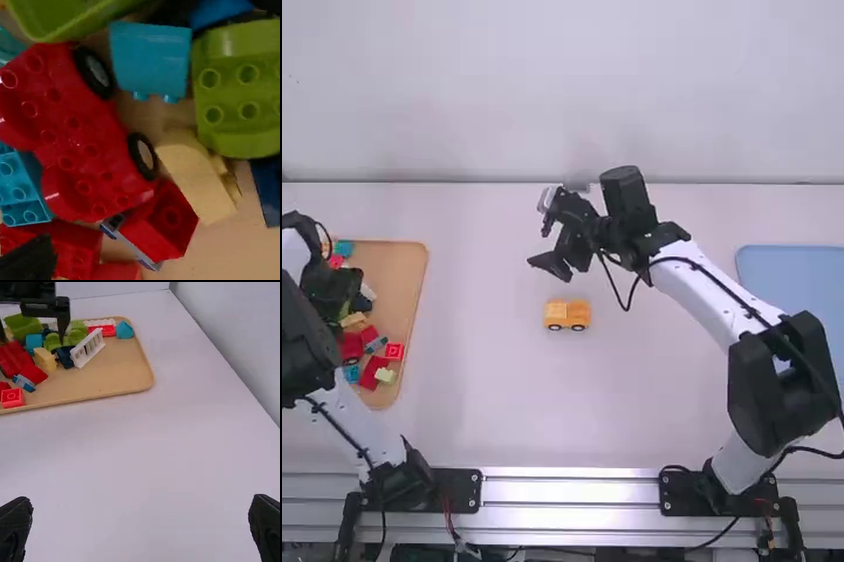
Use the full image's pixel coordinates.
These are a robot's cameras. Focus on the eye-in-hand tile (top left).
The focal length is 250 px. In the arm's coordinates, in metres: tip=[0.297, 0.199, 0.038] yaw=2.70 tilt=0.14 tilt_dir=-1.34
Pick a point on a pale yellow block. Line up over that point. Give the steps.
Pale yellow block: pixel (195, 178)
Going straight down, the gripper lands at: (180, 203)
Gap right in the picture: about 0.007 m
Gap up in the picture: about 0.015 m
Picture right, in the arm's axes = (cos(yaw), sin(yaw)) = (cos(2.70), sin(2.70)) = (-0.904, 0.427)
Picture up, in the arm's axes = (-sin(yaw), cos(yaw)) = (-0.427, -0.904)
Move = gap right * picture right + gap up * picture up = 0.007 * (-0.904, 0.427) + 0.015 * (-0.427, -0.904) = (-0.013, -0.011) m
Goal = tip + move = (0.297, 0.199) + (-0.013, -0.011) = (0.284, 0.188) m
Length of the move = sqrt((-0.013)^2 + (-0.011)^2) = 0.017 m
Lined up to begin with (within 0.02 m)? 0.017 < 0.02, so yes
